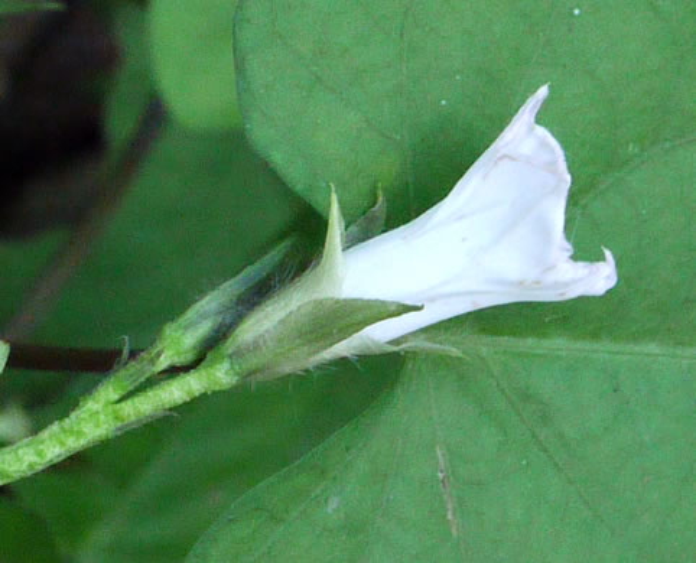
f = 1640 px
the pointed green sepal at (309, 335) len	1 cm
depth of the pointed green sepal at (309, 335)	9 cm
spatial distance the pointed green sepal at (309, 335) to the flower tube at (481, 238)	1 cm
